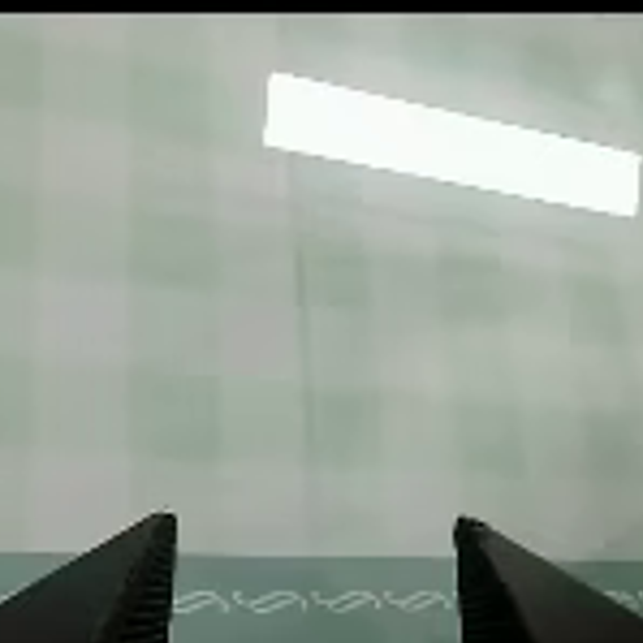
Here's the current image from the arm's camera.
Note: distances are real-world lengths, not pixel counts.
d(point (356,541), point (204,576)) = 70 mm
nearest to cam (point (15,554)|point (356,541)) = point (15,554)
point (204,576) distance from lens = 409 mm
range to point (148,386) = 432 mm
